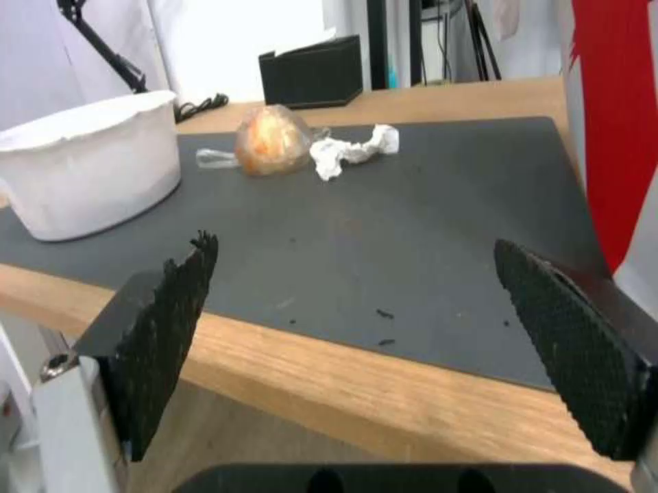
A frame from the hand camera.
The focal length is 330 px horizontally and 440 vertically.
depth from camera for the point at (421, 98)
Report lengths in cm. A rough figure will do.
approx. 64 centimeters

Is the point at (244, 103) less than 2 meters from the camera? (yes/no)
yes

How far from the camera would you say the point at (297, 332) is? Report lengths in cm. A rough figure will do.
approx. 23 centimeters

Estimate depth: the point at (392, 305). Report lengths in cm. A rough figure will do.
approx. 23 centimeters

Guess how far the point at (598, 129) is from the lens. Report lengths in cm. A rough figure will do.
approx. 19 centimeters

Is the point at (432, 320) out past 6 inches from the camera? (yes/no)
yes

